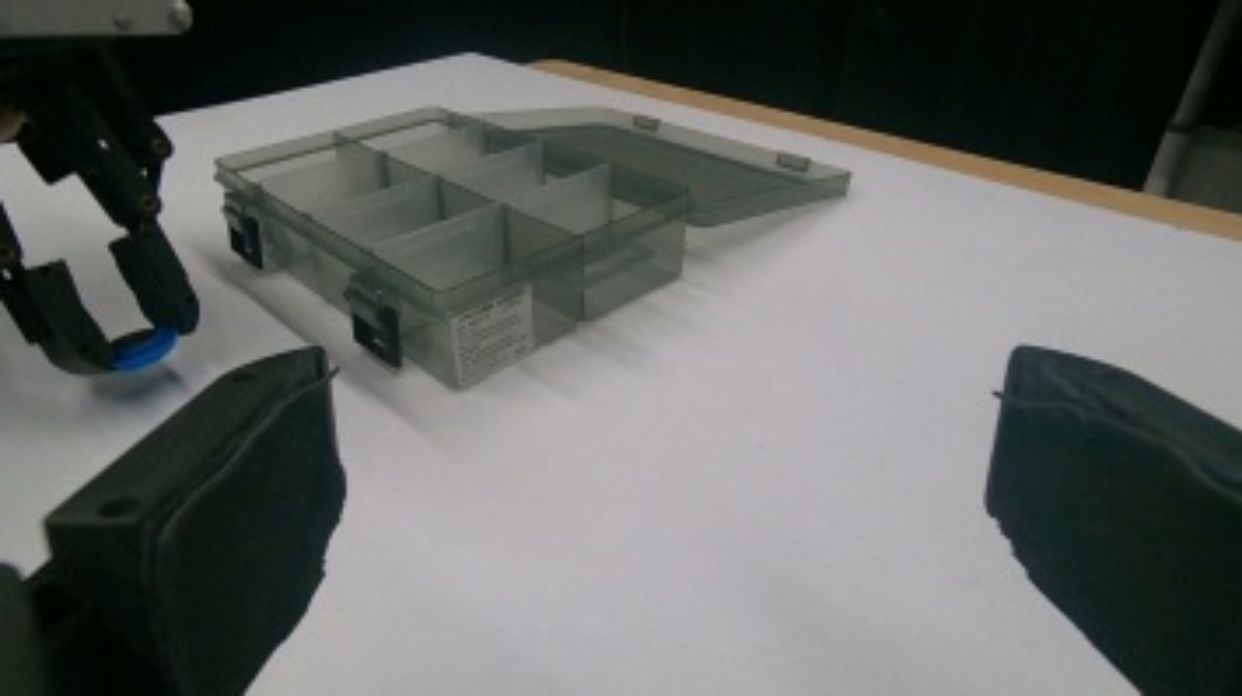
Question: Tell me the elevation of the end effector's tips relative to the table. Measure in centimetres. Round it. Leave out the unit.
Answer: 9

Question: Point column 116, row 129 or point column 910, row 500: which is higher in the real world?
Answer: point column 116, row 129

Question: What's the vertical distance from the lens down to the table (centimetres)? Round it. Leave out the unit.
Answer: 16

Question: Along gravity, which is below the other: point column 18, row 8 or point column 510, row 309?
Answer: point column 510, row 309

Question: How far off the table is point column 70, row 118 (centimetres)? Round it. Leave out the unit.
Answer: 9

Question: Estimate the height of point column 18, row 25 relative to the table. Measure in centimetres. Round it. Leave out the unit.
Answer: 12

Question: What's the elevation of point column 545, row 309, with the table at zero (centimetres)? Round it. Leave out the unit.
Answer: 2

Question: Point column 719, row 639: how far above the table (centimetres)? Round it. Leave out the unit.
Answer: 0

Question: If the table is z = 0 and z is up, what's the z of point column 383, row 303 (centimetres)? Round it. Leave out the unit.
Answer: 3

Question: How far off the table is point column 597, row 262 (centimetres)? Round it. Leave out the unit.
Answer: 3

